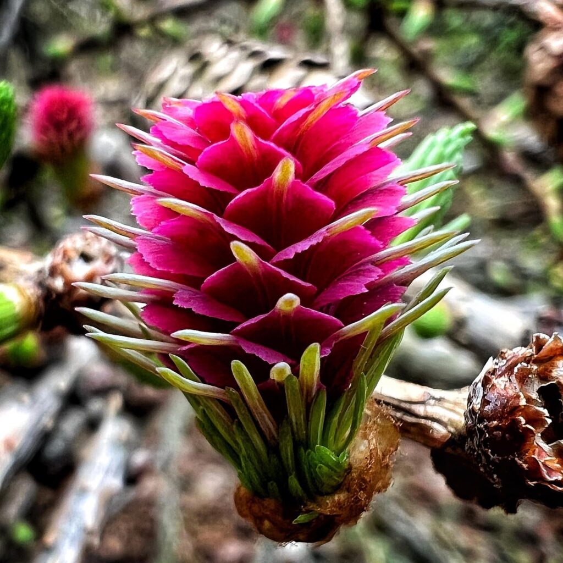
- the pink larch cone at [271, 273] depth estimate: 4 cm
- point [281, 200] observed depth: 4 cm
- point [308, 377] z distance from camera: 4 cm
